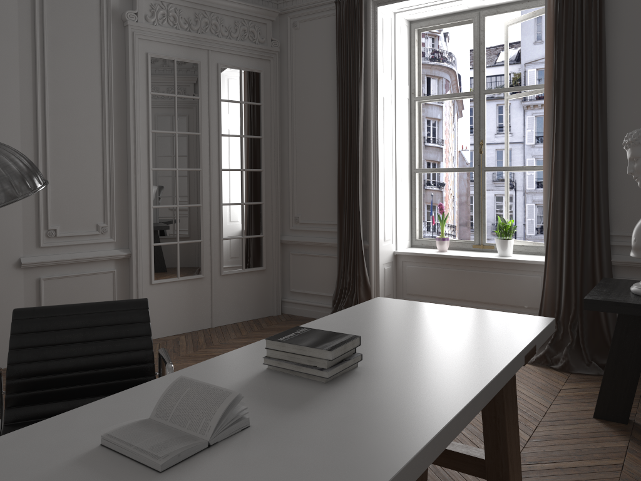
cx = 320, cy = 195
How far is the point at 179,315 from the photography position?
505 centimetres

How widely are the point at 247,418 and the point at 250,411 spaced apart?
105 mm

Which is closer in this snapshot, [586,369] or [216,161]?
[586,369]

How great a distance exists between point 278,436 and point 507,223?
3.99 meters

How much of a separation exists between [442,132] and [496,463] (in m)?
6.57

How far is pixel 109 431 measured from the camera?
4.31 feet

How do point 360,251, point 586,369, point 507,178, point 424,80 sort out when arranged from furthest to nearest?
point 424,80 > point 507,178 > point 360,251 > point 586,369

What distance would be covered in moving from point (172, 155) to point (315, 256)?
5.68 feet

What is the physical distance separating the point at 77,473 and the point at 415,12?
16.6 ft

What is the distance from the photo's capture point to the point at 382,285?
17.2 feet

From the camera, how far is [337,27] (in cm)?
530

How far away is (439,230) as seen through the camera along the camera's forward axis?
8417 millimetres

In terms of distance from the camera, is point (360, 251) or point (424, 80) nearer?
point (360, 251)

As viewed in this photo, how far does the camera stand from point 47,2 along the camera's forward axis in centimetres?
436

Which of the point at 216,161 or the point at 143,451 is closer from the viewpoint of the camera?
the point at 143,451

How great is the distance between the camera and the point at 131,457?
125 centimetres

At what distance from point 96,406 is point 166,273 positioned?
3512 mm

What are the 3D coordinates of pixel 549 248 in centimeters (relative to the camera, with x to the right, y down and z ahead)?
(177, 41, 427)

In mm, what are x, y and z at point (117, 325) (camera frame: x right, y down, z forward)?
(-768, 491, 2093)

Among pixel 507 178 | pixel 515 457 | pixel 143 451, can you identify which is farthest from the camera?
pixel 507 178

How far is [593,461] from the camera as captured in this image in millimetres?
2687

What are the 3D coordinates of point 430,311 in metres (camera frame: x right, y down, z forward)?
(0.53, 0.55, 2.64)

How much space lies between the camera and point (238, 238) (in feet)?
17.8
